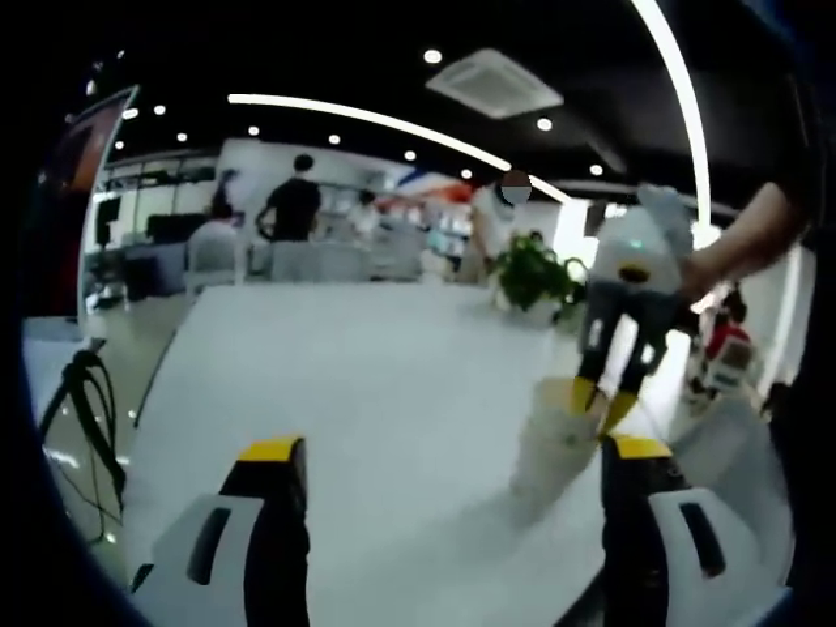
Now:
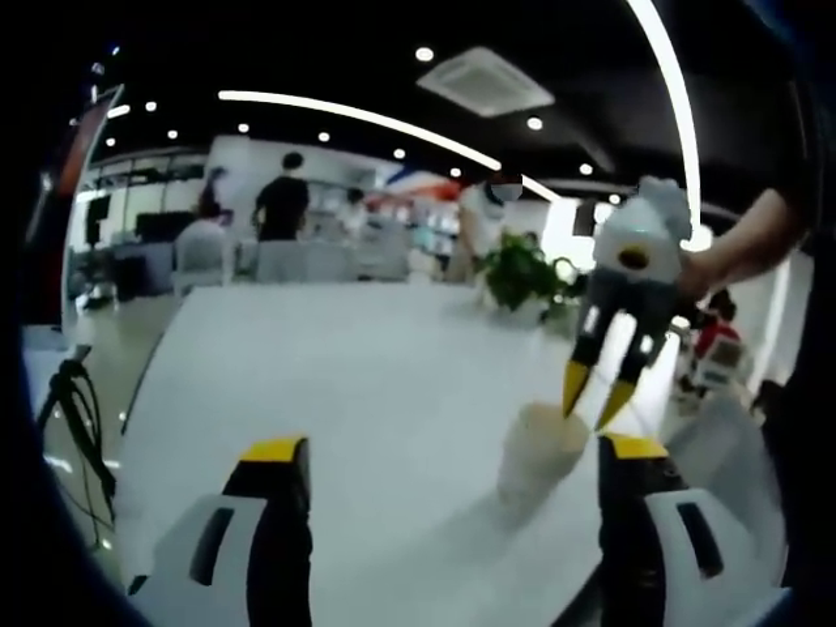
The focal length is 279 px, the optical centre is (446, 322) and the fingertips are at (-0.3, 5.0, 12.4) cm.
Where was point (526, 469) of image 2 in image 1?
[543, 462]
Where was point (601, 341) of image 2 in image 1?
[605, 352]
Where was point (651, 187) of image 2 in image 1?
[650, 195]
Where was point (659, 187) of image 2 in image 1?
[657, 195]
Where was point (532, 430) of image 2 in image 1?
[549, 424]
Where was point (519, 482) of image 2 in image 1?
[534, 476]
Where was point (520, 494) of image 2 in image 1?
[534, 488]
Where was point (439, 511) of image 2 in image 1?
[451, 506]
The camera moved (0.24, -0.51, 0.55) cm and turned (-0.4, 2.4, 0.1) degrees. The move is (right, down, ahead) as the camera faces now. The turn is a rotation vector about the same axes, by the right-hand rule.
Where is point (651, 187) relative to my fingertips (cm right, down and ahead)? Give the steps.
Match in image 1: (650, 195)
Lens distortion: too large to triangulate
Depth by eye: about 15.8 cm
Right of the camera: about 16.3 cm
Down from the camera: about -10.7 cm
Offset = (right, down, depth) - fingertips = (16.3, -10.7, 15.8) - (-0.3, 5.0, 12.4) = (16.6, -15.7, 3.4) cm
Is that point where the fingertips would close? no
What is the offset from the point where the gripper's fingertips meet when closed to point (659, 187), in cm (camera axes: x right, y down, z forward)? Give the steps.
Match in image 1: (657, 195)
Lens distortion: too large to triangulate
Depth by eye: about 15.1 cm
Right of the camera: about 16.5 cm
Down from the camera: about -10.5 cm
Offset = (right, down, depth) - fingertips = (16.5, -10.5, 15.1) - (-0.3, 5.0, 12.4) = (16.8, -15.5, 2.7) cm
Is that point where the fingertips would close? no
